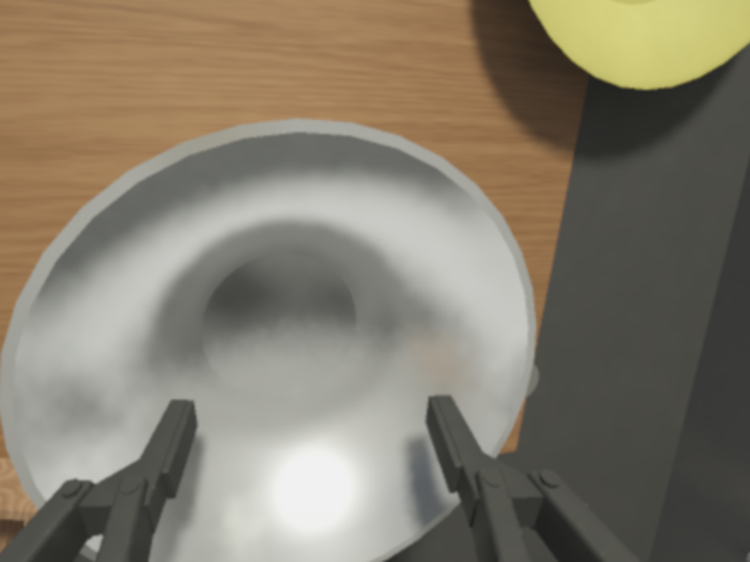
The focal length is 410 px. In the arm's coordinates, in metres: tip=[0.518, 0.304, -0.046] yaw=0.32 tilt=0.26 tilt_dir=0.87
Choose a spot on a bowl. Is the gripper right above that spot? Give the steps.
Bowl: pixel (273, 348)
Spot straight below the gripper: (294, 362)
Error right in the image ≈ -0.009 m
Error up in the image ≈ 0.007 m
Image right, in the arm's axes = (cos(yaw), sin(yaw)) = (cos(0.32), sin(0.32)) = (0.949, 0.315)
Image up, in the arm's axes = (-sin(yaw), cos(yaw)) = (-0.315, 0.949)
Move = error right * image right + error up * image up = -0.009 * (0.949, 0.315) + 0.007 * (-0.315, 0.949) = (-0.011, 0.004) m
Target = tip + move = (0.518, 0.304) + (-0.011, 0.004) = (0.507, 0.308) m
Distance to move = sqrt((-0.011)^2 + 0.004^2) = 0.012 m
Lined up (within 0.02 m)? 0.012 < 0.02, so yes
